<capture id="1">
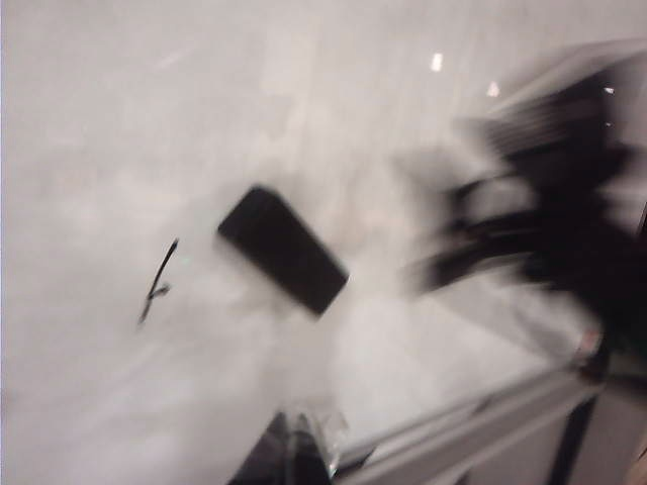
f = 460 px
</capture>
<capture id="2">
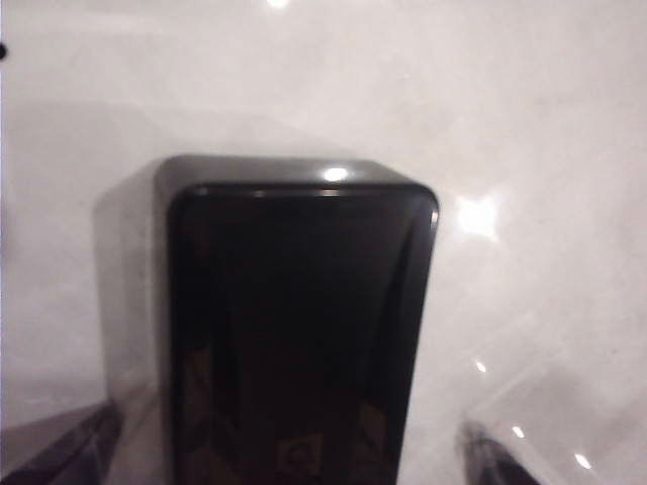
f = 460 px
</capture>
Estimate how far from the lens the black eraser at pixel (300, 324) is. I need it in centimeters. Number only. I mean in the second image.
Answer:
8.8
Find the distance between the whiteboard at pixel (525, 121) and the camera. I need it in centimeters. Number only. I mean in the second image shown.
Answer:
12.0
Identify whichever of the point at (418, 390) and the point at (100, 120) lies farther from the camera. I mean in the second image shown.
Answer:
point at (418, 390)
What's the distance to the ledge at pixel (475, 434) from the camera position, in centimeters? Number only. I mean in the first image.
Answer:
69.9
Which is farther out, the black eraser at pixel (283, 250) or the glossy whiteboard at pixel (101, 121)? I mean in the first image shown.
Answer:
black eraser
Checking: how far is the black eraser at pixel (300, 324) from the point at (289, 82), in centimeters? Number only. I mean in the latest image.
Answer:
5.1
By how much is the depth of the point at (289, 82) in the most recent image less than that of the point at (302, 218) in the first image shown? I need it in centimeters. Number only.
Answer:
30.1
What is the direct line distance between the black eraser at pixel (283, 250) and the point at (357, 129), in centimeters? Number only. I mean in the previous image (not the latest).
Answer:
12.5
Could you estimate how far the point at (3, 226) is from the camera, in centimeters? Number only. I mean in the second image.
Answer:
8.8
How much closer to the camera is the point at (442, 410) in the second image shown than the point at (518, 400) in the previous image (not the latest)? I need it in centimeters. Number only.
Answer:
67.2
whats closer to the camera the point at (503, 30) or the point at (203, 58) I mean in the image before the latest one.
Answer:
point at (203, 58)
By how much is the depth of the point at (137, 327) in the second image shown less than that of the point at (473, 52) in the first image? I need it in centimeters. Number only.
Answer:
35.8
